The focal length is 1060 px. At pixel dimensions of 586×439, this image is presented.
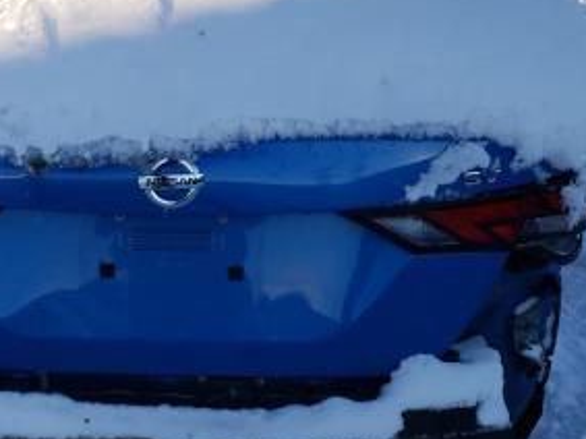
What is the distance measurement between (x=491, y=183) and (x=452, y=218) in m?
0.12

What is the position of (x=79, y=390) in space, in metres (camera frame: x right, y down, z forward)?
(-0.46, 0.37, 2.25)

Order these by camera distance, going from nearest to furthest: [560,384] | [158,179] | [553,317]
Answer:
[158,179] < [553,317] < [560,384]

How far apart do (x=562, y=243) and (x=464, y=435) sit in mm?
486

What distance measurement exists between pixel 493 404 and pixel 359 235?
462 millimetres

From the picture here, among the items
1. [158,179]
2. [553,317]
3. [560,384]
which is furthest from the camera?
[560,384]

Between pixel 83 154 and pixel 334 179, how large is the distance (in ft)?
1.64

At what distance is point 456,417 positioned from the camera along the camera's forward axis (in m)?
2.24

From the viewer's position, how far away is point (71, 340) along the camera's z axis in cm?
221

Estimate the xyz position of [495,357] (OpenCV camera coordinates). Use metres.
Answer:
(0.43, 0.30, 2.32)

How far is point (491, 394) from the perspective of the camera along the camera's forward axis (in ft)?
7.46

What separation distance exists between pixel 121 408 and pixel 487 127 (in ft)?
3.18

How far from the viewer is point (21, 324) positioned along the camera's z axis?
219cm

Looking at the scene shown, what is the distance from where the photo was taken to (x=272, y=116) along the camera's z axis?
84.8 inches

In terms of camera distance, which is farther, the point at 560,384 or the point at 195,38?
the point at 560,384

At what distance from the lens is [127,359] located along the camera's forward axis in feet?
7.33

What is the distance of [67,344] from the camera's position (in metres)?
2.21

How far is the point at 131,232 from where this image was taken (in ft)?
7.07

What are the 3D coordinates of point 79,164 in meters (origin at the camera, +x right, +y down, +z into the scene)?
(-0.42, -0.11, 2.08)

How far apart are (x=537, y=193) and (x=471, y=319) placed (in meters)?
0.31

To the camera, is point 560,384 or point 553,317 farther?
point 560,384

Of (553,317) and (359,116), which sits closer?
(359,116)

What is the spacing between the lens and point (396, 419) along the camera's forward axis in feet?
7.29
